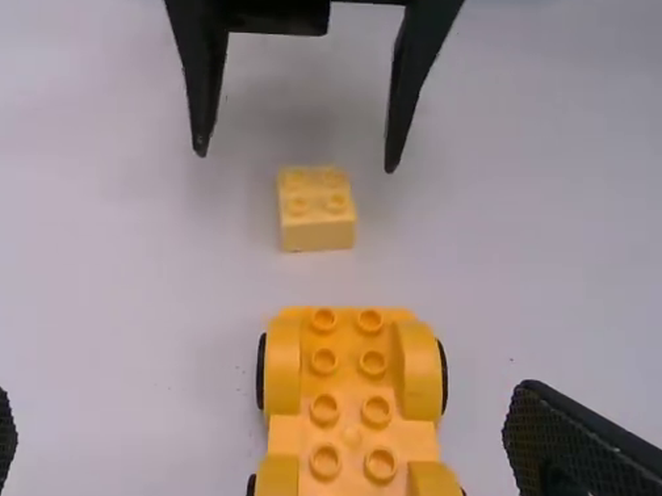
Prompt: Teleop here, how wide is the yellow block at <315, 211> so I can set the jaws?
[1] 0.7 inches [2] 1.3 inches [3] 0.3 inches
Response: [2]

